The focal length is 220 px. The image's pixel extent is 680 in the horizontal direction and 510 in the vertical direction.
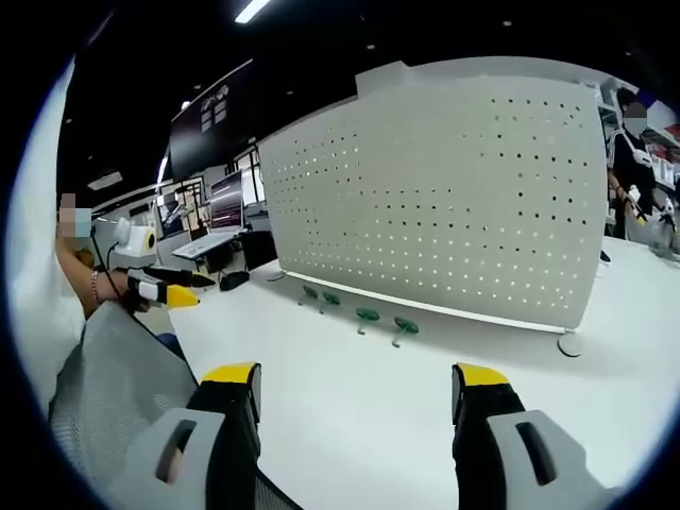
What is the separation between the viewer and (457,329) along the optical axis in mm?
311

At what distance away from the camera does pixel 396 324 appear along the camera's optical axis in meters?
0.347

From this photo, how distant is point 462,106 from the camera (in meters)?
0.224

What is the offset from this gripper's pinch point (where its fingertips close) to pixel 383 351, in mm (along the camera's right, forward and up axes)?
(32, 172, -72)

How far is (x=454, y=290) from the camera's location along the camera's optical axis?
0.336m

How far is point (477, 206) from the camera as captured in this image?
0.269m

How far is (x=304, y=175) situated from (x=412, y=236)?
26.3cm

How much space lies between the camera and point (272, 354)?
313 millimetres

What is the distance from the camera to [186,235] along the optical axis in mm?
3494

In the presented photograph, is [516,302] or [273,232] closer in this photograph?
[516,302]

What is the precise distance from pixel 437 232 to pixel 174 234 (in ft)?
16.700

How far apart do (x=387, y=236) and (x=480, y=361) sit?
24.9 centimetres

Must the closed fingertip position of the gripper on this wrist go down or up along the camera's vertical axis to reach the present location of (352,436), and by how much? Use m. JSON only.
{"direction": "down", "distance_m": 0.123}

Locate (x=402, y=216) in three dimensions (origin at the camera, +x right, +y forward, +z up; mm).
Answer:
(78, 348, 72)

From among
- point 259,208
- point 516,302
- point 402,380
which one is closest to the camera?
point 402,380

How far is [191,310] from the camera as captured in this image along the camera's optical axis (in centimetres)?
46.6

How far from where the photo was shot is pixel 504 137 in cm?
20.9

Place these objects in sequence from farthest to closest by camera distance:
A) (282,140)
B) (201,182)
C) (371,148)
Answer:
1. (201,182)
2. (282,140)
3. (371,148)

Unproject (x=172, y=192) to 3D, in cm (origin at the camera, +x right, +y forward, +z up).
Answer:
(-447.5, 405.7, 170.3)

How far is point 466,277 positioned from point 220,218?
0.983m

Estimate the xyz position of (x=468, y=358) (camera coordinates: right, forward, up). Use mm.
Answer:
(154, 252, -130)

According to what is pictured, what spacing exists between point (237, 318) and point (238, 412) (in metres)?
0.418

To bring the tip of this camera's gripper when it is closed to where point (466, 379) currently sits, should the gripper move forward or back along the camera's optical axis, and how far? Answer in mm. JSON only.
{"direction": "back", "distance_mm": 42}

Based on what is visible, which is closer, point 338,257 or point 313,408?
point 313,408

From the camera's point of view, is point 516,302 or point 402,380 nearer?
point 402,380

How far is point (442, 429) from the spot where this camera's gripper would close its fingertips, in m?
0.145

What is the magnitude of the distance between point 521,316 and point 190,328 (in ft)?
2.087
